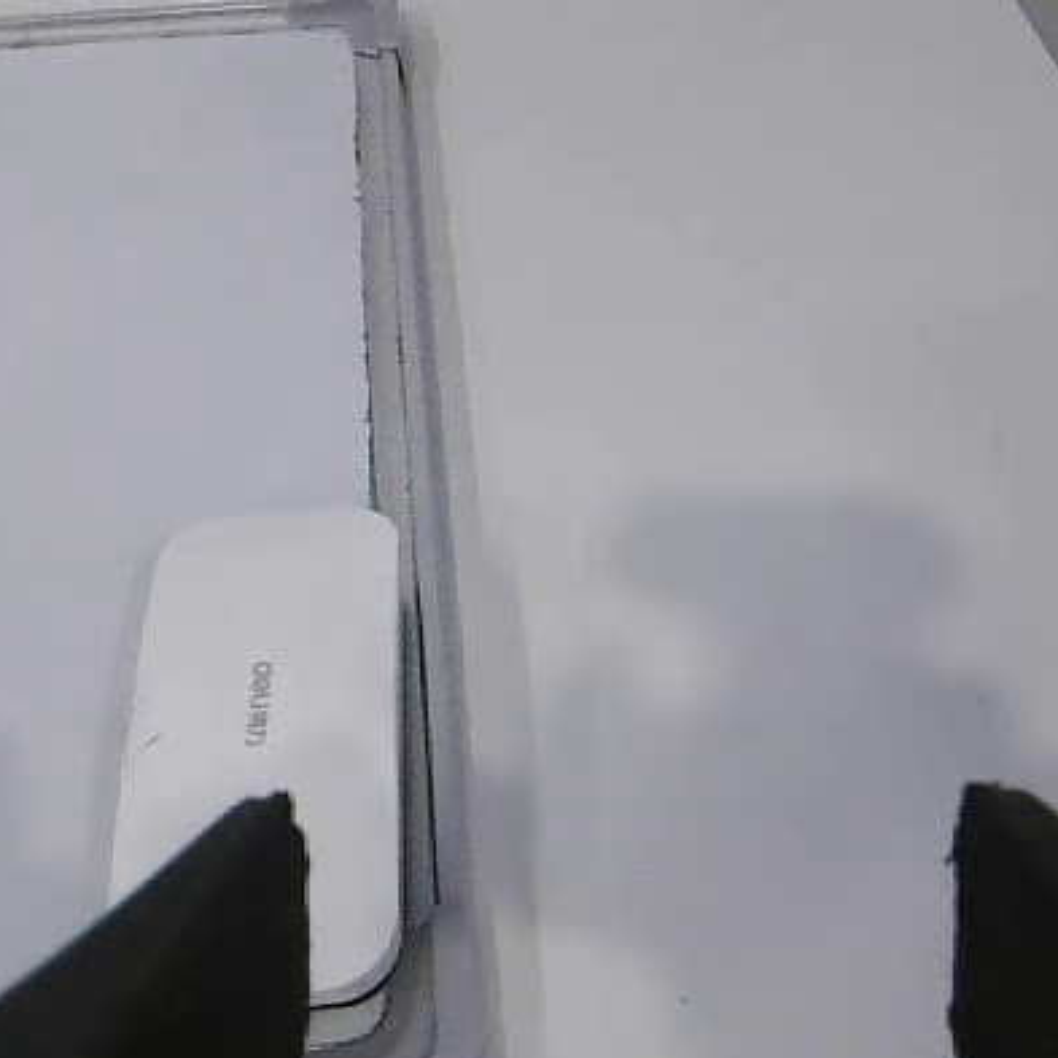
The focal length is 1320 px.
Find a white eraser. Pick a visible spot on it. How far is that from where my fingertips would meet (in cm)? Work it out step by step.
Where the fingertips would meet: pixel (626, 874), depth ~ 12.1 cm
White eraser: pixel (270, 631), depth ~ 32.0 cm
Ahead = object depth - fingertip depth = 32.0 - 12.1 = 19.9 cm
Right of the fingertips ~ -8.8 cm
Down from the fingertips ~ -1.7 cm
Total distance = sqrt(ahead**2 + right**2 + down**2) = sqrt(19.9**2 + (-8.8)**2 + (-1.7)**2) = 21.8 cm
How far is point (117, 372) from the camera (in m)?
0.418
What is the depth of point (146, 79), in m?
0.515
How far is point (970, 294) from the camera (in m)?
0.464
